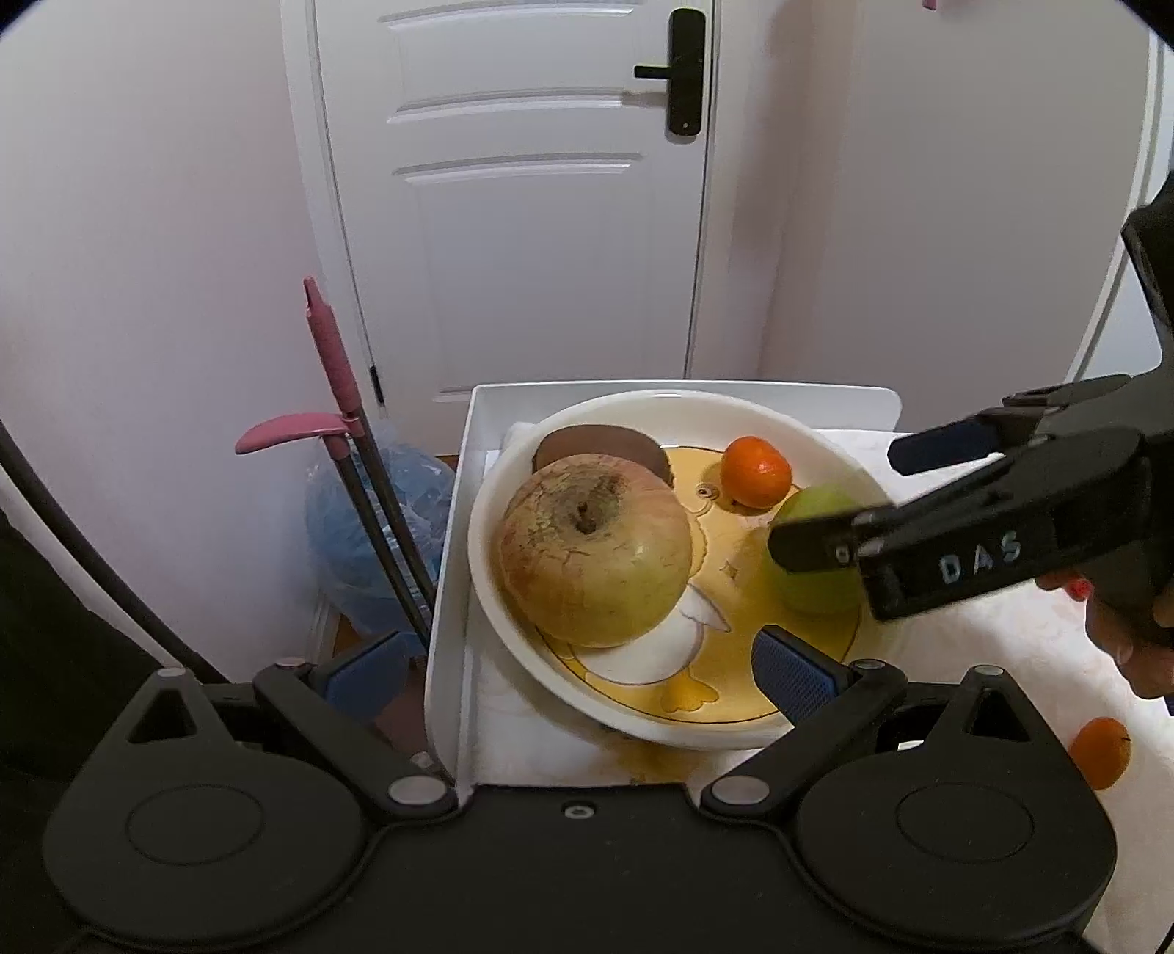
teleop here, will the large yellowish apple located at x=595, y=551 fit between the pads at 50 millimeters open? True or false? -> False
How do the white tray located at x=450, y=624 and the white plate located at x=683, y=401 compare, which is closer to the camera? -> The white tray
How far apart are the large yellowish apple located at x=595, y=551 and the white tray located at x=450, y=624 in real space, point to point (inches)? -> 2.5 inches
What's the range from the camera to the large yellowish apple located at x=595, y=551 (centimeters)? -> 18.3 centimeters
